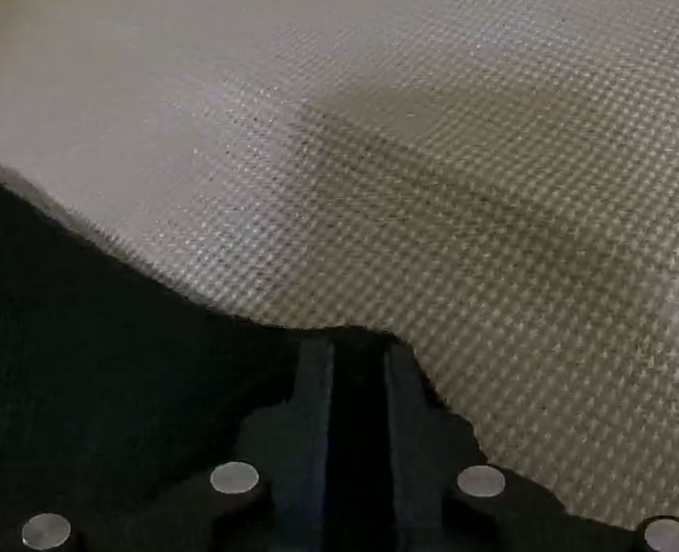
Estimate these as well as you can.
Query: How far is it from the spot at pixel (453, 271) over to the bedcover located at (565, 126)? Use a full sentence.
Result: Measured point to point, the spot at pixel (453, 271) and the bedcover located at (565, 126) are 4.9 centimetres apart.
Query: How much is the distance from the spot at pixel (522, 125) to the spot at pixel (556, 35)? Use a full sentence.
Result: The straight-line distance between the spot at pixel (522, 125) and the spot at pixel (556, 35) is 3.6 centimetres.
Query: Give the depth of the bedcover located at (565, 126) relative to the camera. Use a full sentence.
Result: In camera coordinates, the bedcover located at (565, 126) has a depth of 14.4 centimetres.
Query: How far away does the spot at pixel (617, 378) sit from the point where this was shot? Use a full sentence.
Result: The spot at pixel (617, 378) sits 11.3 centimetres from the camera.
Query: camera to the spot at pixel (522, 125) distance pls
Use a full sentence.
Result: The depth at the spot at pixel (522, 125) is 14.8 centimetres.
Query: Depth to the spot at pixel (71, 113), please. Use a full sentence.
Result: The spot at pixel (71, 113) appears at a camera distance of 21.5 centimetres.
